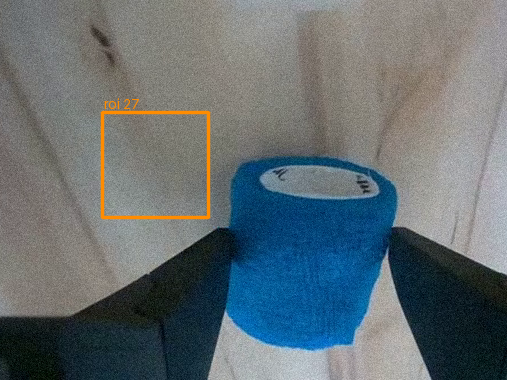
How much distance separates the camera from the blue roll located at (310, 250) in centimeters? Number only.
10
